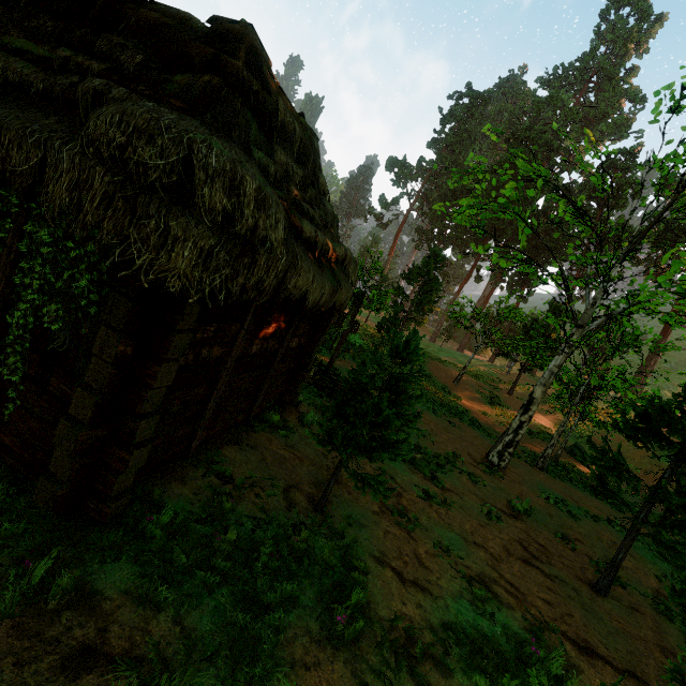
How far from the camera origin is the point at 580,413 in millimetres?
17547

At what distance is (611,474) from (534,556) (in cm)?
293

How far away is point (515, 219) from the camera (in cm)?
4178

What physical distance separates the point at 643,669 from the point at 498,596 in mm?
2876

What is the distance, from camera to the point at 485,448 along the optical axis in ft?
47.8

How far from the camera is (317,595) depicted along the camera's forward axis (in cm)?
462

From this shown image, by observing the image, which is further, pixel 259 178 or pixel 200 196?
pixel 259 178

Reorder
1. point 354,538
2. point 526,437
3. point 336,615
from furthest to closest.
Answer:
point 526,437
point 354,538
point 336,615

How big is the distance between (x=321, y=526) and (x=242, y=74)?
6.81 metres

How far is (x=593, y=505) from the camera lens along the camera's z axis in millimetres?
13547

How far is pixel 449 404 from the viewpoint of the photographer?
65.1 feet

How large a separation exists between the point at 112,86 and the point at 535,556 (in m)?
11.9

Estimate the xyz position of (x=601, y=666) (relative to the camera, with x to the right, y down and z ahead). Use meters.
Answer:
(4.46, 5.57, 5.91)

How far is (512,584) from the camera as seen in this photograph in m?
7.08

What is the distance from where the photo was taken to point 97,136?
3336 millimetres

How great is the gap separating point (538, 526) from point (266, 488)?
28.6 feet

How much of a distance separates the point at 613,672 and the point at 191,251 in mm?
9304

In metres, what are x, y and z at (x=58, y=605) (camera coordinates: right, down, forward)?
(-2.71, 2.50, 3.27)

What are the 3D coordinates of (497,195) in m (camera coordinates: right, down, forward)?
(20.53, -19.54, 45.47)

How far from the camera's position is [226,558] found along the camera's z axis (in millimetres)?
4508

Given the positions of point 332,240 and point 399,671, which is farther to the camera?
point 332,240

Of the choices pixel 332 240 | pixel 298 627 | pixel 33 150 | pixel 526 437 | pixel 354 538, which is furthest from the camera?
pixel 526 437

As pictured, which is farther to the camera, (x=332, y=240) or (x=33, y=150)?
(x=332, y=240)
